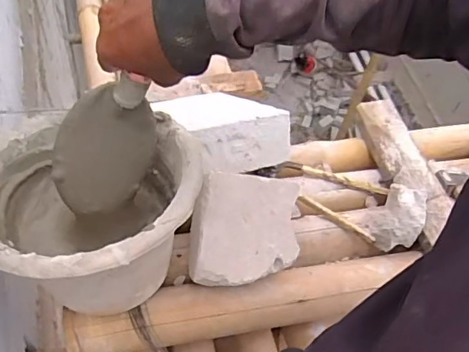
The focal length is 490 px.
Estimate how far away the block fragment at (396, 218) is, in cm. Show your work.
Edge pixels: (393, 184), (393, 250)
True span ≈ 9.2 cm
Apparent span = 250 − 184 = 66 px
Distance = focal length × true span ÷ apparent span = 490 × 9.2 ÷ 66 = 68.3 cm
